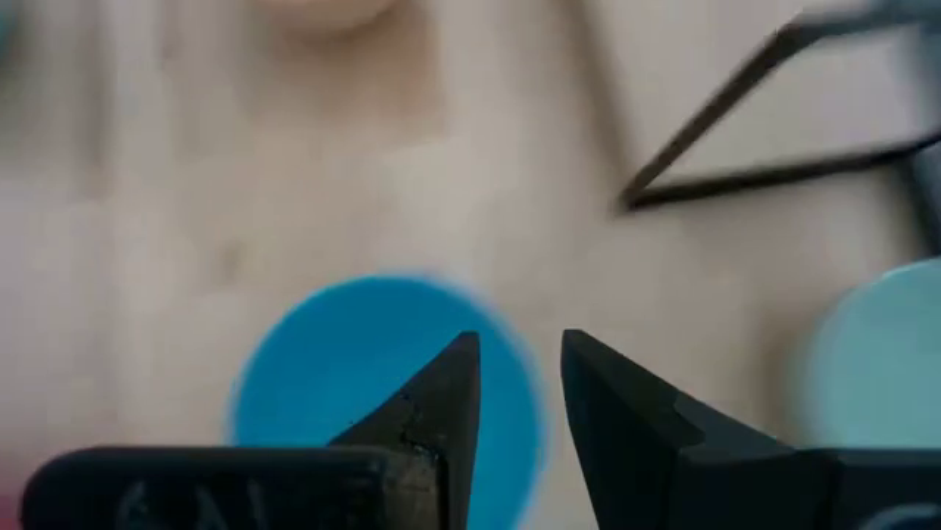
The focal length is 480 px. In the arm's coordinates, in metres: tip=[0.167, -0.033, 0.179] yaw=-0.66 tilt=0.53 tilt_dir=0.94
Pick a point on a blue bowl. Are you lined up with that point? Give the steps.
Blue bowl: at (355, 340)
Spot straight below the gripper: (494, 349)
Error right in the picture ≈ -0.079 m
Error up in the picture ≈ 0.004 m
Picture right, in the arm's axes = (cos(yaw), sin(yaw)) = (cos(-0.66), sin(-0.66)) = (0.790, -0.613)
Picture up, in the arm's axes = (-sin(yaw), cos(yaw)) = (0.613, 0.790)
Move = error right × picture right + error up × picture up = -0.079 × (0.790, -0.613) + 0.004 × (0.613, 0.790) = (-0.060, 0.052) m
Goal = tip + move = (0.167, -0.033) + (-0.060, 0.052) = (0.107, 0.019) m
Distance to move = √((-0.060)² + 0.052²) = 0.079 m
Lined up (within 0.02 m)? 0.079 ≥ 0.02, so no
